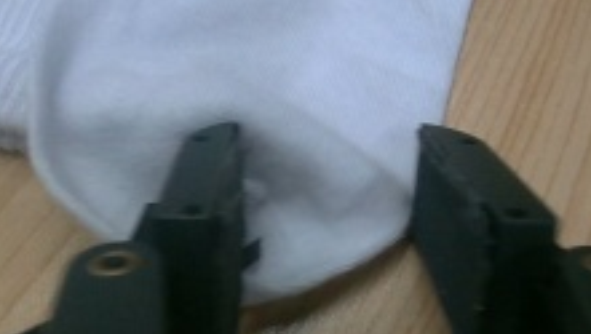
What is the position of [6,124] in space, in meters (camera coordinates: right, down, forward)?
(-0.053, -0.008, 0.107)

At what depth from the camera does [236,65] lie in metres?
0.110

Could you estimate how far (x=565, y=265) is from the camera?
71 mm

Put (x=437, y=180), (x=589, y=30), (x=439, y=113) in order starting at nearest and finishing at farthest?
(x=437, y=180) < (x=439, y=113) < (x=589, y=30)

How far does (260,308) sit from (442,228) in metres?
0.034

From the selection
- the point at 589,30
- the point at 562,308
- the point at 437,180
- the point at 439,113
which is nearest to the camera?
the point at 562,308

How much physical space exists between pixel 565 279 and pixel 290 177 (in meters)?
0.047

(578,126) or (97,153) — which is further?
(578,126)

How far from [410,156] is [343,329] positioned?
0.034m

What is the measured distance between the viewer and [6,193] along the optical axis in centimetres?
11.7

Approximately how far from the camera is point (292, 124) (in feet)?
0.334

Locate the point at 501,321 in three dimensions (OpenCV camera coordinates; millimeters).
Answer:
(27, 21, 77)

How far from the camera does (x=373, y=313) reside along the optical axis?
104mm

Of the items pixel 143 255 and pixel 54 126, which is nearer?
pixel 143 255

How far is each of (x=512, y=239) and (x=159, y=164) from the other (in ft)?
0.192

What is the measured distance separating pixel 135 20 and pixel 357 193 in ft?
0.184

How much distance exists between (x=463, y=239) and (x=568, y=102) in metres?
0.063

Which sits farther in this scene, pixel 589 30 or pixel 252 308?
pixel 589 30

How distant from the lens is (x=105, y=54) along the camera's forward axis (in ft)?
0.362

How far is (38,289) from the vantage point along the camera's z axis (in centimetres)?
10.7

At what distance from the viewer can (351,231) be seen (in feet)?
0.327

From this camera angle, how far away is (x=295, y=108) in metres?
0.104

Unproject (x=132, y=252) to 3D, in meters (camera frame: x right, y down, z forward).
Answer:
(-0.020, 0.011, 0.072)
